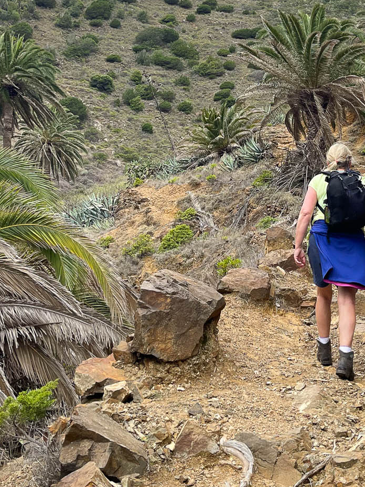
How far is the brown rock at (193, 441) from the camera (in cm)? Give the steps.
Endpoints: (174, 448), (218, 448)
Physical size ≈ 26.4 cm
Size in the image = 218 - 174 = 44 px
Focal length ≈ 670 px
Depth = focal length × physical size / size in the image = 670 × 26.4 / 44 = 402.0 cm
